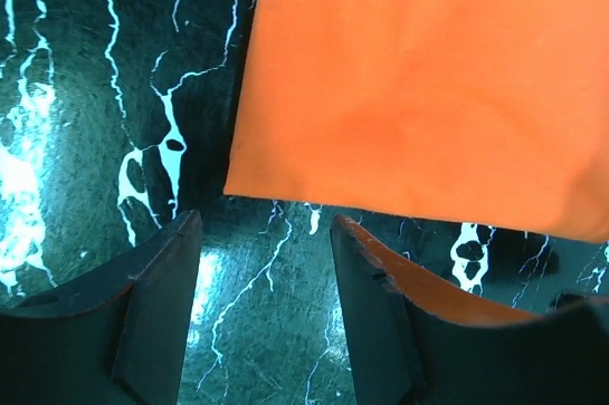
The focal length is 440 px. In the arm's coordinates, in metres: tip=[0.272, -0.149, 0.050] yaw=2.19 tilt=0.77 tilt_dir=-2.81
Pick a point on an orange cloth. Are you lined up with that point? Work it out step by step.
Orange cloth: at (438, 65)
Spot straight below the gripper: (242, 204)
Gap right in the image ≈ 0.076 m
Gap up in the image ≈ 0.060 m
Image right, in the arm's axes = (cos(yaw), sin(yaw)) = (cos(2.19), sin(2.19)) = (-0.580, 0.814)
Image up, in the arm's axes = (-sin(yaw), cos(yaw)) = (-0.814, -0.580)
Move = gap right * image right + gap up * image up = 0.076 * (-0.580, 0.814) + 0.060 * (-0.814, -0.580) = (-0.093, 0.027) m
Target = tip + move = (0.272, -0.149) + (-0.093, 0.027) = (0.179, -0.122) m
Length of the move = sqrt((-0.093)^2 + 0.027^2) = 0.097 m
Lined up (within 0.02 m)? 0.097 >= 0.02, so no
